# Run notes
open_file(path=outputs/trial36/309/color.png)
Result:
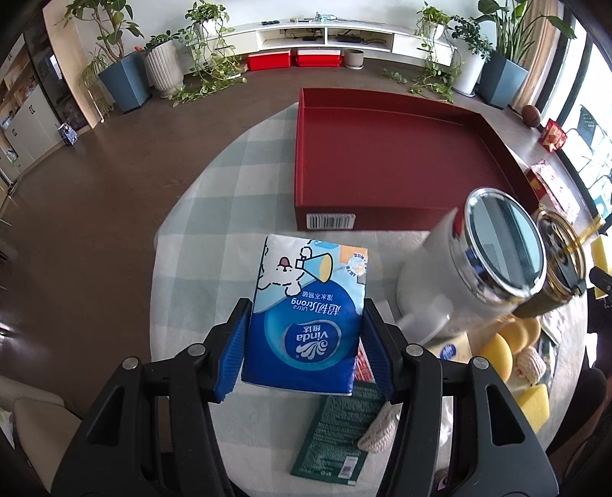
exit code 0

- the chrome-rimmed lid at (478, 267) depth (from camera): 96 millimeters
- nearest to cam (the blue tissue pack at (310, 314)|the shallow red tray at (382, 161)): The blue tissue pack
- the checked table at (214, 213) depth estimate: 259 millimeters
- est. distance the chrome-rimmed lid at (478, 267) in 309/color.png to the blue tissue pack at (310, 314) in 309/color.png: 88 millimeters
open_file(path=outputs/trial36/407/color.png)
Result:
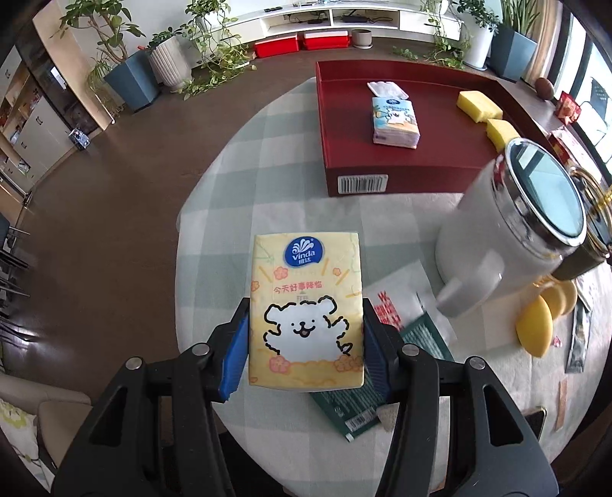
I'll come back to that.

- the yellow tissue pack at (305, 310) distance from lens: 98 millimeters
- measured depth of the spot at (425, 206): 209 millimeters
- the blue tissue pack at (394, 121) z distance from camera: 225 millimeters
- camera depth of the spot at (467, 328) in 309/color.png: 128 millimeters
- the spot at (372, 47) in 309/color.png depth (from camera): 1226 millimeters
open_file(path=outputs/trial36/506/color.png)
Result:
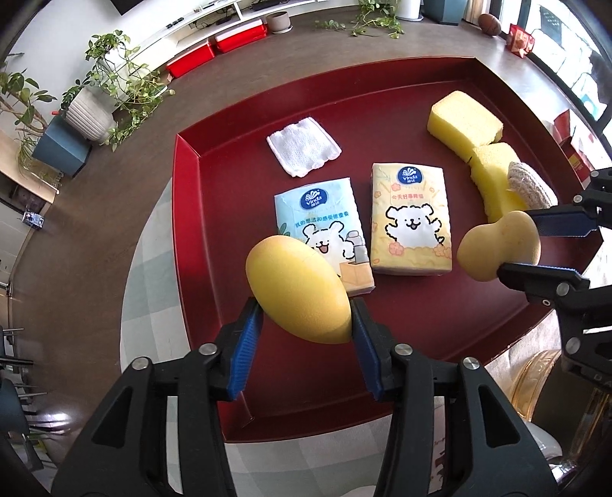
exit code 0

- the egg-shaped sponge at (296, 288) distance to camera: 96 millimeters
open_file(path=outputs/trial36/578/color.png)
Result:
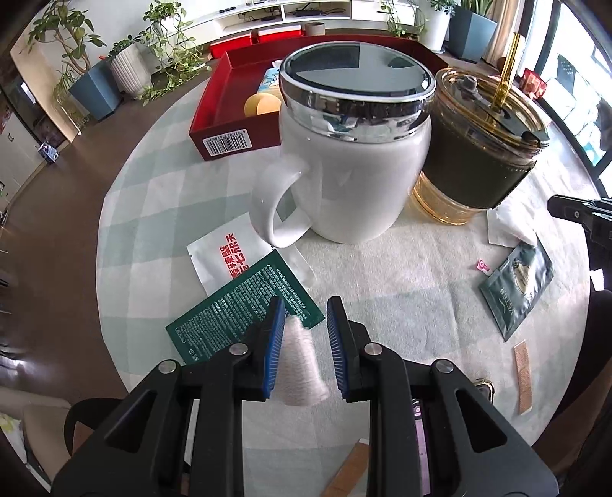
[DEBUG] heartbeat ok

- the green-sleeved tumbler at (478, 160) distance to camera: 100 millimeters
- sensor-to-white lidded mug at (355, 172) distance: 104 millimeters
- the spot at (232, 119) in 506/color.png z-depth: 193 millimeters
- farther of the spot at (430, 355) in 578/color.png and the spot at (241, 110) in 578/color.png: The spot at (241, 110) in 578/color.png
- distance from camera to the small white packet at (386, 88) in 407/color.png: 293 millimeters
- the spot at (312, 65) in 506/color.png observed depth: 937 millimeters
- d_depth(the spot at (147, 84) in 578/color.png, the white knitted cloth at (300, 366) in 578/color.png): 1127 millimeters
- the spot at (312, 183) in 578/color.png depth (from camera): 121 millimeters
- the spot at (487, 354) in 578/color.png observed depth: 129 millimeters
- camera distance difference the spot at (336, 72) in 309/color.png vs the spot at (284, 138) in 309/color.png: 1101 millimeters
